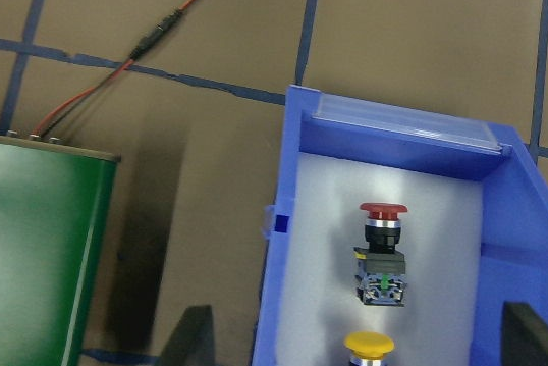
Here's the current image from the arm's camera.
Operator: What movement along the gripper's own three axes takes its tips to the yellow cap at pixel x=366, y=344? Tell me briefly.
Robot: 2.3 cm right, 11.8 cm down and 19.3 cm forward to reach the yellow cap at pixel x=366, y=344.
